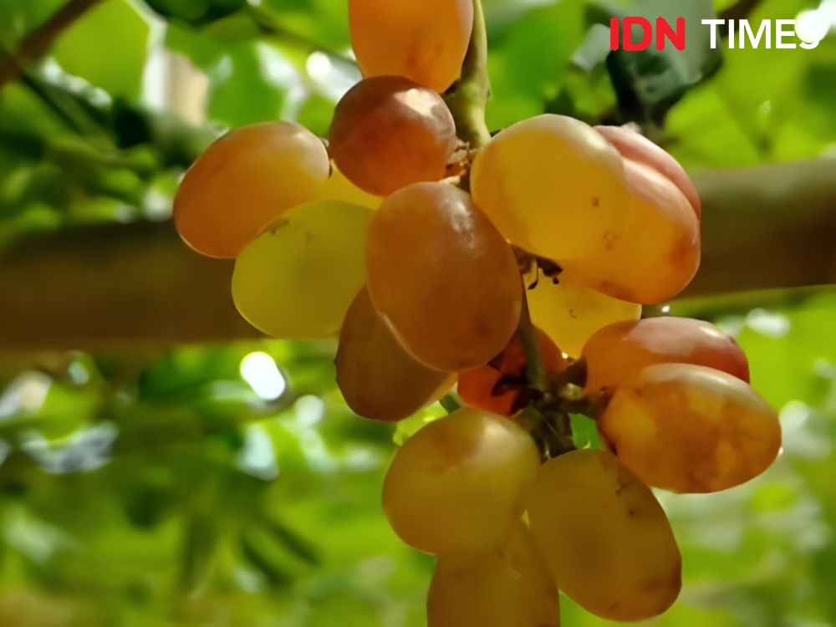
Test: the grape at (443, 277) width greater than 0.0077 meters? (yes/no)

Yes.

Depth reading at the grape at (443, 277), in metres?

0.179 meters.

